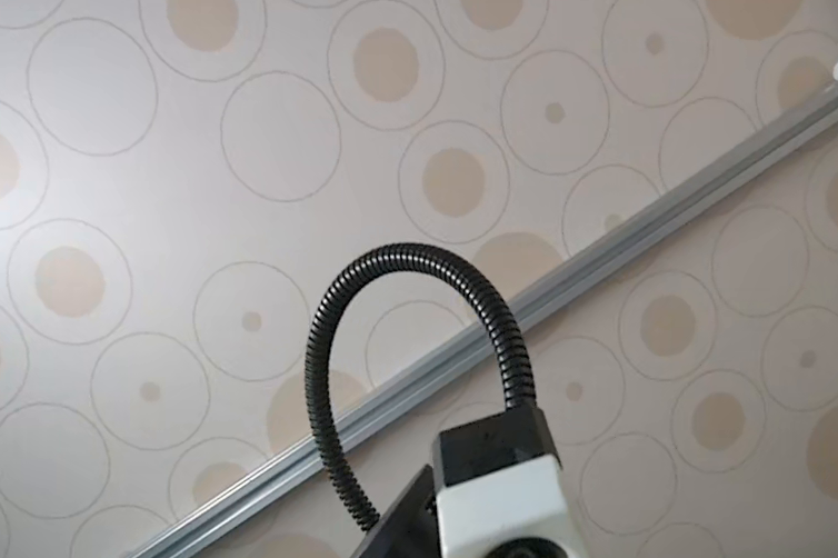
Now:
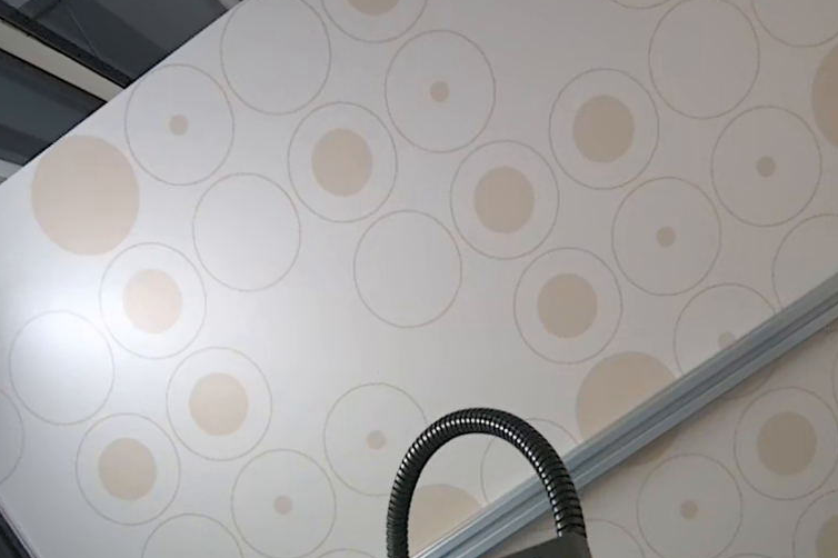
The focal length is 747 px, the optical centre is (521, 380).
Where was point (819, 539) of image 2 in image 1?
[695, 417]
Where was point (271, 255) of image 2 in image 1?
[125, 115]
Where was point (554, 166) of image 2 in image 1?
[439, 31]
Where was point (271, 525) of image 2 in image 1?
[138, 413]
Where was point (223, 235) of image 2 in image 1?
[66, 90]
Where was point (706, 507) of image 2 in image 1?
[590, 388]
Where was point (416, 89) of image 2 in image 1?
out of view
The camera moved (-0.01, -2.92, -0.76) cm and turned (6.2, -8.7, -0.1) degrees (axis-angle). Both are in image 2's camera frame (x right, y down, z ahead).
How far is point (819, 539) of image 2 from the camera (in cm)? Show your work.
Match in image 1: (695, 417)
Lens distortion: small, but non-square pixels can throw off triangulation
Depth ≈ 73.7 cm
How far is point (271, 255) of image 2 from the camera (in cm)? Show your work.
Match in image 1: (125, 115)
Lens distortion: small, but non-square pixels can throw off triangulation
Depth ≈ 71.7 cm
